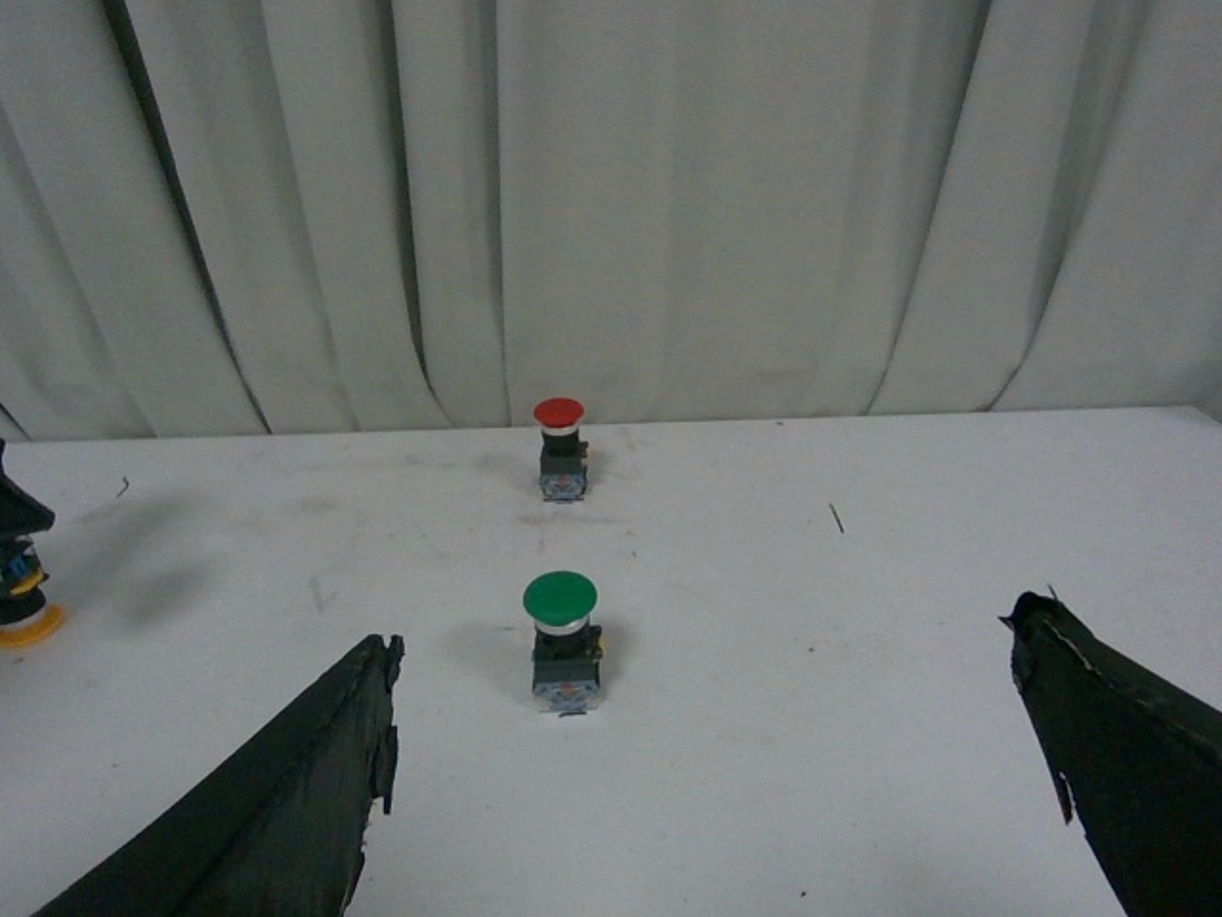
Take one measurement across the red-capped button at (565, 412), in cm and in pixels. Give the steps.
Actual span ≈ 3.6 cm
Edges: (535, 412), (583, 412)
Apparent span = 583 - 535 = 48 px
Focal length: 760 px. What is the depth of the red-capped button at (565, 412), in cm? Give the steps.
Distance from the camera = focal length * actual span / apparent span = 760 * 3.6 / 48 = 57.0 cm
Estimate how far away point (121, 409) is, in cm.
69.4
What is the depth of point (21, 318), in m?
0.638
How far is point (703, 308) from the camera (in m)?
0.634
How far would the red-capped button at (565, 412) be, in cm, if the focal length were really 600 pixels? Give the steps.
Distance from the camera = focal length * actual span / apparent span = 600 * 3.6 / 48 = 45.0 cm
